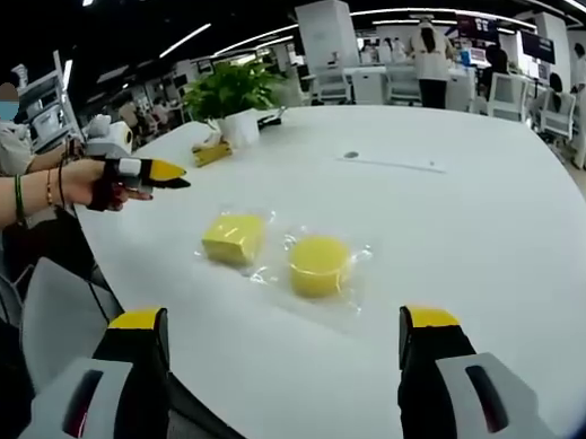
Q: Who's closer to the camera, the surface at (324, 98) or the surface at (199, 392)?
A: the surface at (199, 392)
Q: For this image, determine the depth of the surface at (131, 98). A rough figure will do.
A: 4.3 meters or so.
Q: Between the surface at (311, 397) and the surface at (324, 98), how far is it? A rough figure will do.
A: Roughly 3.7 meters in a straight line.
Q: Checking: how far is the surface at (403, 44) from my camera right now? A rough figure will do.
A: I'd say 4.0 meters.
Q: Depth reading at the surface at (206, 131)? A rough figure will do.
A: I'd estimate 1.3 meters.
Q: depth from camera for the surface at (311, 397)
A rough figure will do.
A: Estimated at 0.2 meters.
